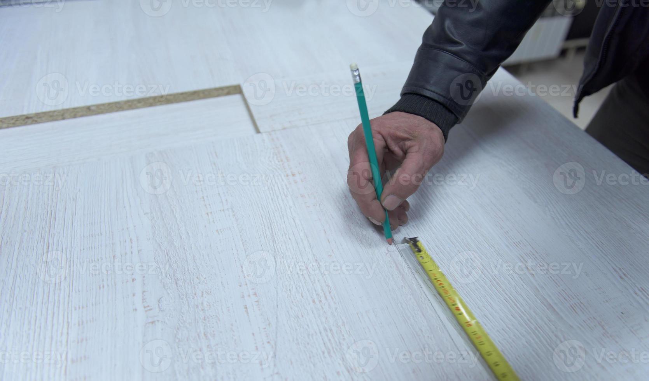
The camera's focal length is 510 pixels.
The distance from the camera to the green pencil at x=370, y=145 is 48.6 centimetres.
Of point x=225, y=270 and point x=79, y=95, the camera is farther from point x=79, y=95.
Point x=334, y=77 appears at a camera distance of 71.7 centimetres.
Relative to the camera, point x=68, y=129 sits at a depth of 62.6 centimetres.
